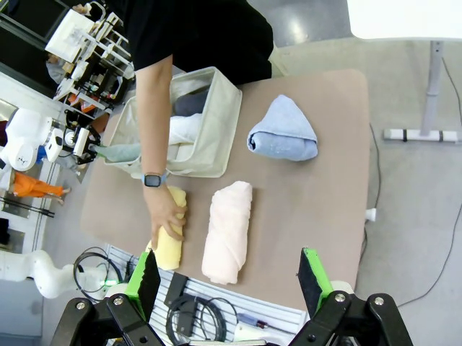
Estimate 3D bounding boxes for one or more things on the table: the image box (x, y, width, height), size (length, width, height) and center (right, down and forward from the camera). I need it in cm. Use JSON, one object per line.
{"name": "blue folded towel", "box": [248, 95, 70, 66], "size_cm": [20.1, 9.6, 18.2], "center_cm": [12.2, -11.1, 55.5]}
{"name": "white rolled towel", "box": [202, 181, 50, 104], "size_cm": [23.4, 8.8, 7.6], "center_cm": [0.1, 14.3, 60.7]}

